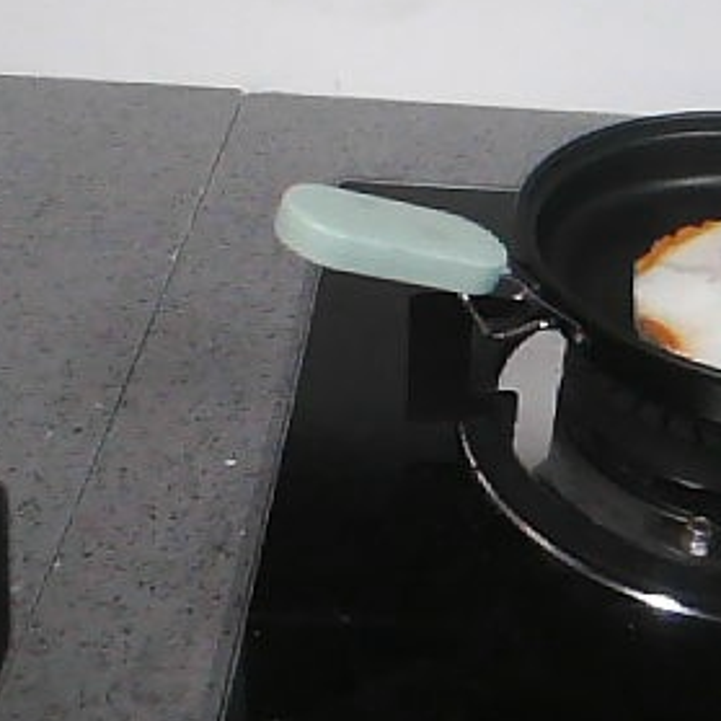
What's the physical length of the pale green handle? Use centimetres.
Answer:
6.3 centimeters
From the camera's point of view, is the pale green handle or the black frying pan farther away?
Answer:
The black frying pan
